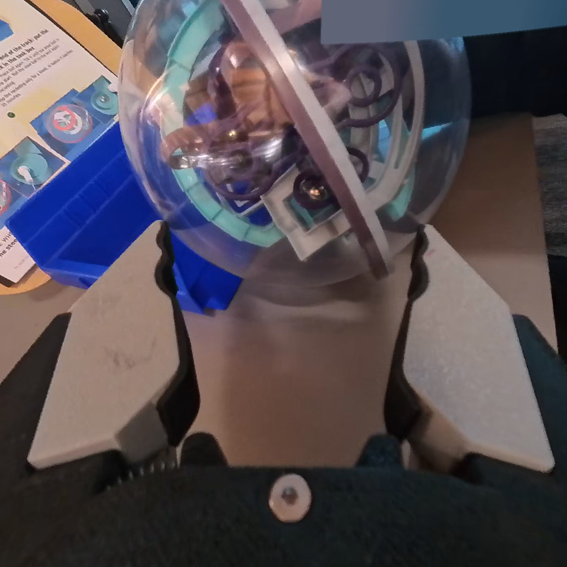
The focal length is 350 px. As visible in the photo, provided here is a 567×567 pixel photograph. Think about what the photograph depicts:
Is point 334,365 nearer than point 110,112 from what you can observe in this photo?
Yes

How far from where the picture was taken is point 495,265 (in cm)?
23.7

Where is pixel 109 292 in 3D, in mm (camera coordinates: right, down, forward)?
(-45, 2, 94)

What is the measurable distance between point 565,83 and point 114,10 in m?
0.966

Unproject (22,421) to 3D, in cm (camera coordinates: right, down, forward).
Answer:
(-4.7, 2.4, 6.7)

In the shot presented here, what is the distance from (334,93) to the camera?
0.094 m

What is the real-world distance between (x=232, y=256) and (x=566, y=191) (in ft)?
4.621

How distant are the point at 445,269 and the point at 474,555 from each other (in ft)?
0.226

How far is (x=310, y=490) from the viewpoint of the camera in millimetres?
54

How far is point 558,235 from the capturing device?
103.7cm

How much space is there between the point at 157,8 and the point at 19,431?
120 mm

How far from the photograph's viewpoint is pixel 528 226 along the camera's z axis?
0.801 feet

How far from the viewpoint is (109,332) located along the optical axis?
84 millimetres

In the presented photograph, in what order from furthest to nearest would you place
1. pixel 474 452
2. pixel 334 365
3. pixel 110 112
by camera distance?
1. pixel 110 112
2. pixel 334 365
3. pixel 474 452

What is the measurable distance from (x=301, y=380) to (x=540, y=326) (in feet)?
0.485

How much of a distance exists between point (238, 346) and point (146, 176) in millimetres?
178

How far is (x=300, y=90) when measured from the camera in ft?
0.270

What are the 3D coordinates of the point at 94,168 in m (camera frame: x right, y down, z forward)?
(-0.206, -0.129, 0.381)

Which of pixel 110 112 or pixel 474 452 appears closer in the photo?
pixel 474 452

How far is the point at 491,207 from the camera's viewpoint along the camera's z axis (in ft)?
0.868

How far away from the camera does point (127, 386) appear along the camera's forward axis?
0.072 meters

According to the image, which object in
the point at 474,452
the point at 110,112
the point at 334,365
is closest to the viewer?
the point at 474,452
